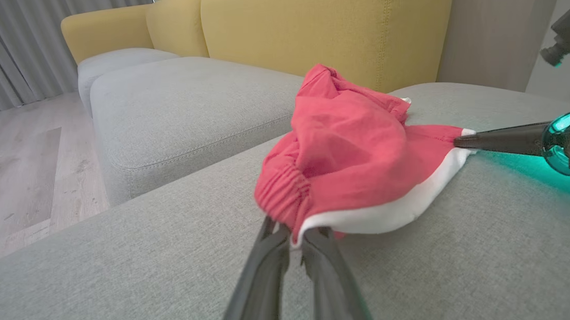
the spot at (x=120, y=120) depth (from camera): 56 centimetres
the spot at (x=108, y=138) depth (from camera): 52 centimetres
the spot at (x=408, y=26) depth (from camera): 60 centimetres
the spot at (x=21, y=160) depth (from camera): 133 centimetres
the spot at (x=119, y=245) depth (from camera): 20 centimetres
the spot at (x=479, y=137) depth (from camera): 22 centimetres
